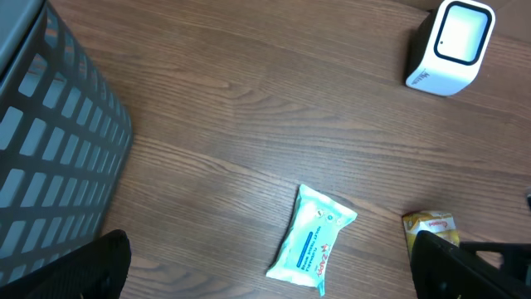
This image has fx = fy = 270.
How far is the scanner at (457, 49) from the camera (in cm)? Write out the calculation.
Physical size ≈ 10.5 cm
Edge pixels: (416, 35), (482, 58)
Size in pixels = √((482 - 416)² + (58 - 35)²) = 70 px
Distance from the camera = focal length · physical size / size in pixels = 270 · 10.5 / 70 = 40.5 cm
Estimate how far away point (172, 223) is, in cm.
37.9
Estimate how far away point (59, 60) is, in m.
0.192
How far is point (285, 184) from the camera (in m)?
0.404
